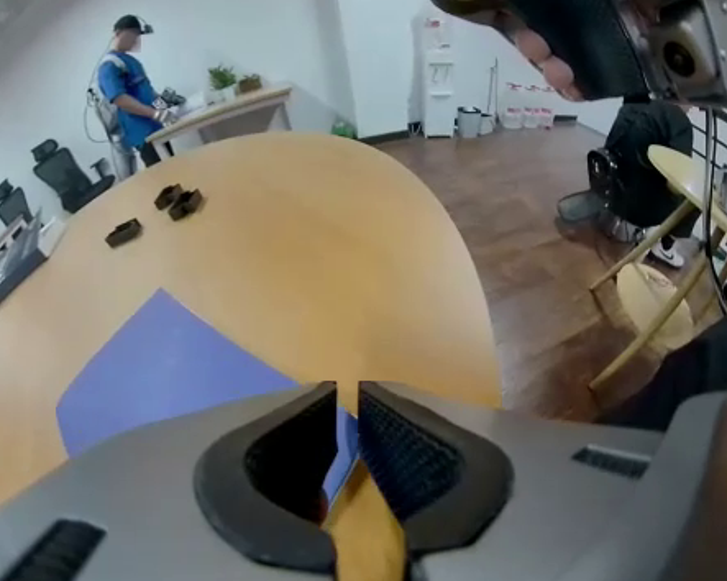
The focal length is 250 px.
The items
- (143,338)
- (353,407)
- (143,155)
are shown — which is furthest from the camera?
(143,155)

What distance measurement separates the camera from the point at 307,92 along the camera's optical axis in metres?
1.91

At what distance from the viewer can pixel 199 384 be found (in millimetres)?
136

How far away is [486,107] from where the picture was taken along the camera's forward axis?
234.4cm

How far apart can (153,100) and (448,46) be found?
2.50 meters

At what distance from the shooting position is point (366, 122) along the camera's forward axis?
6.921 ft

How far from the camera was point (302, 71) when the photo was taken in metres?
1.74

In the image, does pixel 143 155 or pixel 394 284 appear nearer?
pixel 394 284

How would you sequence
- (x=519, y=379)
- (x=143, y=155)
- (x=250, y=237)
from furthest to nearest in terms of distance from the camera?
(x=143, y=155)
(x=519, y=379)
(x=250, y=237)

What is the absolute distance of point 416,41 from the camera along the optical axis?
1.70 m

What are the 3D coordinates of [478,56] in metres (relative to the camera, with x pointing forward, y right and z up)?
(1.884, 1.304, 2.475)

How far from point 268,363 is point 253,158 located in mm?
395

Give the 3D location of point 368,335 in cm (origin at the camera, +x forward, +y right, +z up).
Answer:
(15.3, 0.3, -2.8)

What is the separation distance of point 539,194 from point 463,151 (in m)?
0.86

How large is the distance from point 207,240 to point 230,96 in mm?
2107

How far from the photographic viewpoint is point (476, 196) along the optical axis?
60.53 inches

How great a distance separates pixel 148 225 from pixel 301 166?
246 mm

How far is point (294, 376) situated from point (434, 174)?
1.98 m

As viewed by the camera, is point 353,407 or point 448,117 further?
point 448,117

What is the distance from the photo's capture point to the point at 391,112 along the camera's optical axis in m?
2.11

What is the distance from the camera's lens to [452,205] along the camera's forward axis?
1.49 metres

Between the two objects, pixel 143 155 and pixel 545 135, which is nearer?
pixel 143 155

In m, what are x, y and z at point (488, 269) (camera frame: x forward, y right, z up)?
(1.139, 0.604, 0.091)
